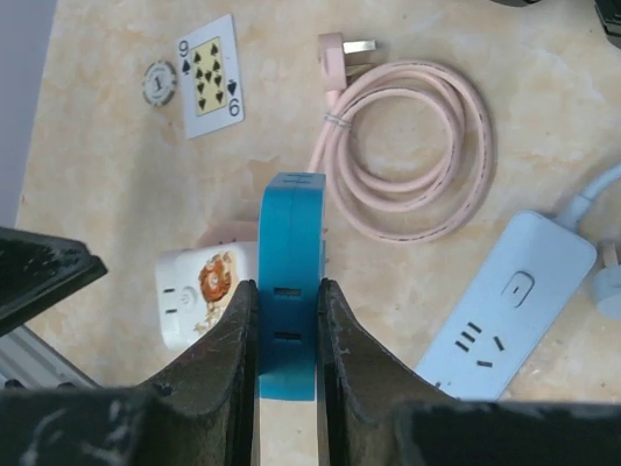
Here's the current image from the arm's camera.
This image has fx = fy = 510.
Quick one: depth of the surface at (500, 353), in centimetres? Approximately 26.1 centimeters.
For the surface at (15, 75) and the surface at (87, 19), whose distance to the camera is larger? The surface at (15, 75).
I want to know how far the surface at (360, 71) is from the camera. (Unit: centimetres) Approximately 32.4 centimeters.
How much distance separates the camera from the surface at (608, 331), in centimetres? Approximately 26.0 centimeters.
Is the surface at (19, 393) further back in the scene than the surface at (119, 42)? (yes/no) No.
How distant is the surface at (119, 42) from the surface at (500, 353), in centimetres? Approximately 41.9 centimeters.
